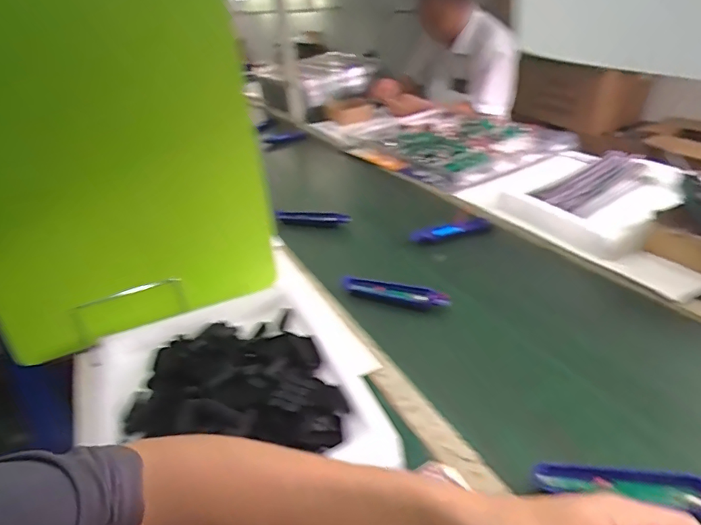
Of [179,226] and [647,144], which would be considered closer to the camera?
[179,226]

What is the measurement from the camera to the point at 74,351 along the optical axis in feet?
2.48

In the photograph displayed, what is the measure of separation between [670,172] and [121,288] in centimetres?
107.8

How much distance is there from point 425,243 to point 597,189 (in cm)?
40.3

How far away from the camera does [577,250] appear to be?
85.5cm

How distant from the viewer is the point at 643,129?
2.36m

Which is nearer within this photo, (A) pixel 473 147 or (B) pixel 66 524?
(B) pixel 66 524

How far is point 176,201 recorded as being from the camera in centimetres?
66.0

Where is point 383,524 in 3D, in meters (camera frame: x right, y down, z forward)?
(0.020, 0.157, 0.293)

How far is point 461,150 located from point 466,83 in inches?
25.08

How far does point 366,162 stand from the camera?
1.50 meters

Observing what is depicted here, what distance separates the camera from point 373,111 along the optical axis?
187.5 cm

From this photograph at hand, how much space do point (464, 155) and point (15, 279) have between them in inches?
40.43

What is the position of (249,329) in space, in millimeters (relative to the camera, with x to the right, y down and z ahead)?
(-146, 97, 707)

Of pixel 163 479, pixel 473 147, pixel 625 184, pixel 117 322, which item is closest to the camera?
pixel 163 479

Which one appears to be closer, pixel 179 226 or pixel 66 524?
pixel 66 524

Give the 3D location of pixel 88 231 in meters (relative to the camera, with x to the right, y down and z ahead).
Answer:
(-0.346, -0.041, 0.647)

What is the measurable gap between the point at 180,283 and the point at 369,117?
4.297 ft

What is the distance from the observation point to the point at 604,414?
1.968ft

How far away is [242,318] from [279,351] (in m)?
0.14

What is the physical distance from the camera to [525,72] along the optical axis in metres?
1.88

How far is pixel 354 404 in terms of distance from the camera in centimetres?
58.3

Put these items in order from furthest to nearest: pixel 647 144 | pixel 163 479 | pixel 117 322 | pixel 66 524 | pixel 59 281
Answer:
1. pixel 647 144
2. pixel 117 322
3. pixel 59 281
4. pixel 163 479
5. pixel 66 524
